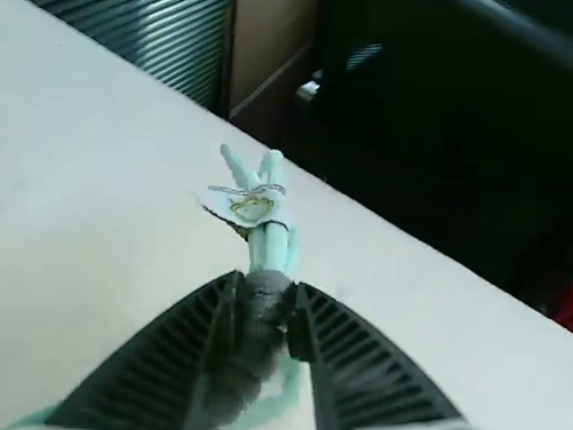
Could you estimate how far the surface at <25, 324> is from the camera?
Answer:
The surface at <25, 324> lies at roughly 34.5 centimetres from the camera.
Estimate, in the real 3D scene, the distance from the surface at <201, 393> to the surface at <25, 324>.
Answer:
Taking depth into account, the surface at <201, 393> and the surface at <25, 324> are 29.5 centimetres apart.
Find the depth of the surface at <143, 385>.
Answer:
The surface at <143, 385> sits 9.5 centimetres from the camera.
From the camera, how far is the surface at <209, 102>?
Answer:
Measured from the camera, the surface at <209, 102> is 128.7 centimetres away.
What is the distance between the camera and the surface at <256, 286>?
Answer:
The camera sees the surface at <256, 286> at a depth of 14.2 centimetres.
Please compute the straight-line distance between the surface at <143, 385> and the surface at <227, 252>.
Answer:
The segment joining the surface at <143, 385> and the surface at <227, 252> has a length of 32.4 centimetres.
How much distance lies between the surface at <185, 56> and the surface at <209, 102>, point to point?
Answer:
Between the surface at <185, 56> and the surface at <209, 102>, the distance is 17.8 centimetres.
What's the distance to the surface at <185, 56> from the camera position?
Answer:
Looking through the camera, the surface at <185, 56> is about 112.3 centimetres away.
